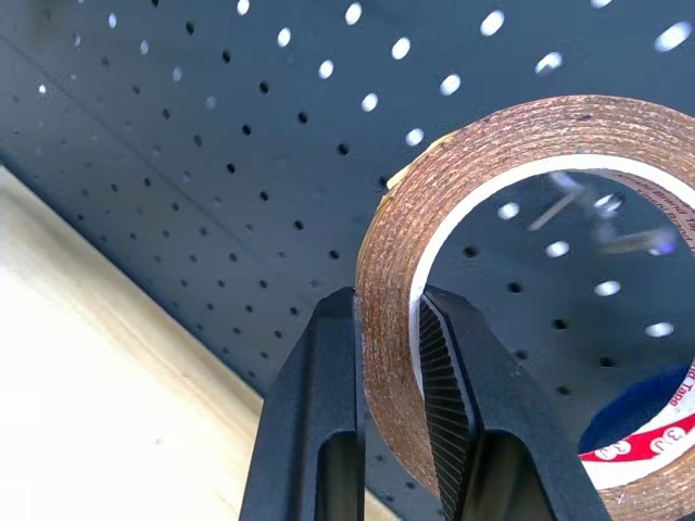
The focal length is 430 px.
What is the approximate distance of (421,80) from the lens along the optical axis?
15.2cm

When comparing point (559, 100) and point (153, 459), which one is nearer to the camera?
point (559, 100)

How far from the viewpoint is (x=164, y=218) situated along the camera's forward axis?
0.26 m

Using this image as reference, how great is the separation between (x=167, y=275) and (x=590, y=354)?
24.2 cm

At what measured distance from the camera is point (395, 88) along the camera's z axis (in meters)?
0.16

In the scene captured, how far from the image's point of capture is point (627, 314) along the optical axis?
14.7 cm

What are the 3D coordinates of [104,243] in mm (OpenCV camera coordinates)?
(-167, -11, 299)

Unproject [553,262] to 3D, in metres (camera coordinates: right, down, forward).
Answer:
(0.075, 0.001, 0.151)

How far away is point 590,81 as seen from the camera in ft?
0.43

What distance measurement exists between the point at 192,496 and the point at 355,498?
218 mm

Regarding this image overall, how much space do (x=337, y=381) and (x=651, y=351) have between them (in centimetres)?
13.8

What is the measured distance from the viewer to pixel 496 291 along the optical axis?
16.6cm

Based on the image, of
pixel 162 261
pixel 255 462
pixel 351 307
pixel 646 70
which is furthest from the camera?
pixel 162 261

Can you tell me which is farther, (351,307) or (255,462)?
(351,307)

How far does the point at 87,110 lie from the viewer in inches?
9.63

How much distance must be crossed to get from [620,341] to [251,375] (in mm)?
218

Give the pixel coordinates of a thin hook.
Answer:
(564, 201)

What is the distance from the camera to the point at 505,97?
0.466ft
